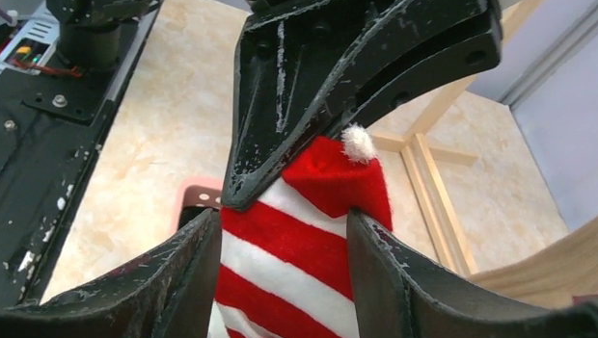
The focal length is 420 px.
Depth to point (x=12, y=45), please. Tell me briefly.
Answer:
46.7 centimeters or so.
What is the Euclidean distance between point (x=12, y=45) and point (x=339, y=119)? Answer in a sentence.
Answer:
That's roughly 47.5 centimeters.
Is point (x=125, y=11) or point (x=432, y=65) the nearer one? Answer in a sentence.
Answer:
Point (x=432, y=65) is the nearer one.
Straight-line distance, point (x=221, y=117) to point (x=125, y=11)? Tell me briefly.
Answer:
Close to 16.7 centimeters.
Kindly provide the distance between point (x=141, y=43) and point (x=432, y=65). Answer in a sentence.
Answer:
It's about 49.3 centimeters.
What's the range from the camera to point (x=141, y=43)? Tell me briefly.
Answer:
55.6 centimeters from the camera.
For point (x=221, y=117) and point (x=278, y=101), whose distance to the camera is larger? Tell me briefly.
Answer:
Probably point (x=221, y=117).
